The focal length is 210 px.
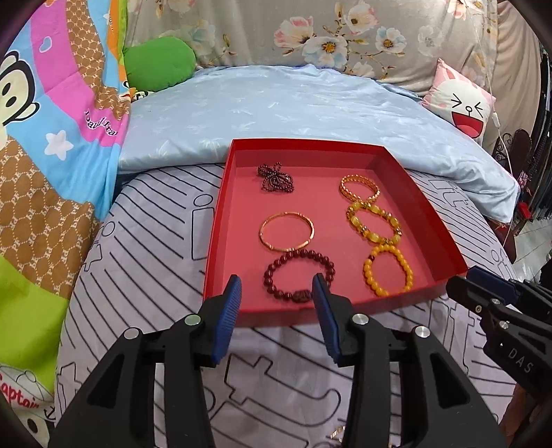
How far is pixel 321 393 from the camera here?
12.7cm

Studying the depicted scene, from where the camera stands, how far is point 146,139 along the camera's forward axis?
1.024 feet

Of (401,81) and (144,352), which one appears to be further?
(401,81)

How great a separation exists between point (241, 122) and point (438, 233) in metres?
0.356

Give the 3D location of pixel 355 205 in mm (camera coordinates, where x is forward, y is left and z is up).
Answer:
(261, -101, 24)

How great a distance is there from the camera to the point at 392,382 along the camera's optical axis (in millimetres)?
125

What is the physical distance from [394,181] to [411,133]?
27.1 centimetres

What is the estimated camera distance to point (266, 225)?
0.242 m

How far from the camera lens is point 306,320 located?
0.155 meters

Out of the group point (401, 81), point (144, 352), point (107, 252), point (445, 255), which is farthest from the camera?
point (401, 81)

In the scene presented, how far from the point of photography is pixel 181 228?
0.234 meters

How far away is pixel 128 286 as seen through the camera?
0.178m

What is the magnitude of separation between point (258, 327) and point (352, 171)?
0.273 m

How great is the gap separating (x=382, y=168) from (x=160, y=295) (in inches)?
13.76

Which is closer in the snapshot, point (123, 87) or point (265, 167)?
point (265, 167)

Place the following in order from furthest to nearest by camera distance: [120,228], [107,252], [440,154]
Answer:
1. [440,154]
2. [120,228]
3. [107,252]

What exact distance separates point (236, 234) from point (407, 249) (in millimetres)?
202

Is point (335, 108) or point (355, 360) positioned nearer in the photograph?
point (355, 360)

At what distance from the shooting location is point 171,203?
0.263m

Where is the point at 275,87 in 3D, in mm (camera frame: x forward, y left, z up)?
(565, 1, 420)

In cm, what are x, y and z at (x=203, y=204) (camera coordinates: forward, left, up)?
(26.3, 9.3, 2.5)

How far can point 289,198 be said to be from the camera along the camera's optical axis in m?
0.274

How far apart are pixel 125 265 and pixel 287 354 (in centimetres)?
19.1
